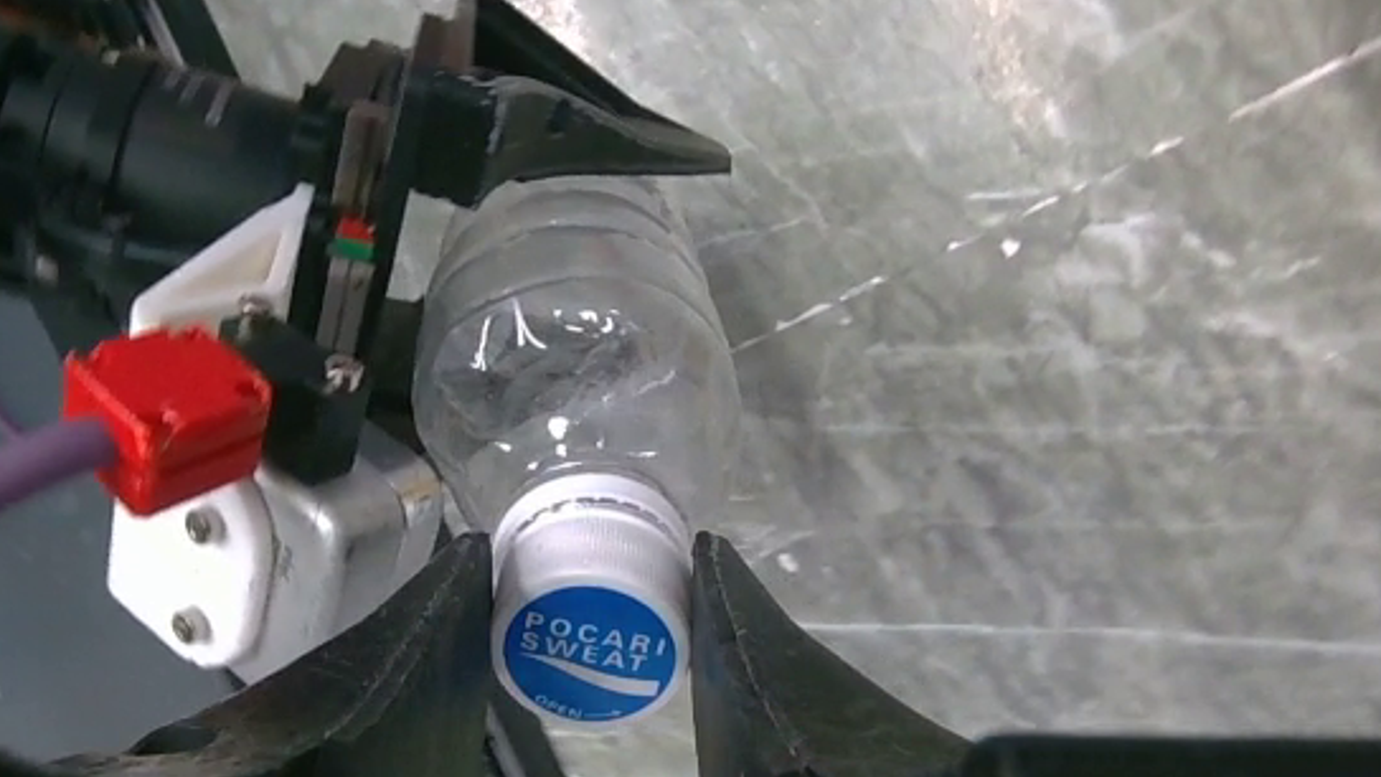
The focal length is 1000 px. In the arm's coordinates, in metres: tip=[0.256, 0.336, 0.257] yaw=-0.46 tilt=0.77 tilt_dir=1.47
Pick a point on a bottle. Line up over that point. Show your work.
Bottle: at (574, 377)
Going straight down, the gripper lands at: (590, 559)
Gap right in the picture ~ -0.014 m
Gap up in the picture ~ 0.024 m
Picture right, in the arm's axes = (cos(yaw), sin(yaw)) = (cos(-0.46), sin(-0.46)) = (0.896, -0.444)
Picture up, in the arm's axes = (-sin(yaw), cos(yaw)) = (0.444, 0.896)
Move = gap right * picture right + gap up * picture up = -0.014 * (0.896, -0.444) + 0.024 * (0.444, 0.896) = (-0.002, 0.028) m
Goal = tip + move = (0.256, 0.336) + (-0.002, 0.028) = (0.254, 0.364) m
Length of the move = sqrt((-0.002)**2 + 0.028**2) = 0.028 m
Lined up before moving (within 0.02 m)? 0.028 >= 0.02, so no
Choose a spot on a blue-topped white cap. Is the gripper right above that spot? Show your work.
Blue-topped white cap: at (592, 549)
Going straight down, the gripper lands at: (590, 559)
Gap right in the picture ~ 0.006 m
Gap up in the picture ~ 0.005 m
Picture right, in the arm's axes = (cos(yaw), sin(yaw)) = (cos(-0.46), sin(-0.46)) = (0.896, -0.444)
Picture up, in the arm's axes = (-sin(yaw), cos(yaw)) = (0.444, 0.896)
Move = gap right * picture right + gap up * picture up = 0.006 * (0.896, -0.444) + 0.005 * (0.444, 0.896) = (0.008, 0.002) m
Goal = tip + move = (0.256, 0.336) + (0.008, 0.002) = (0.264, 0.338) m
Length of the move = sqrt(0.008**2 + 0.002**2) = 0.008 m
Lined up (within 0.02 m)? 0.008 < 0.02, so yes
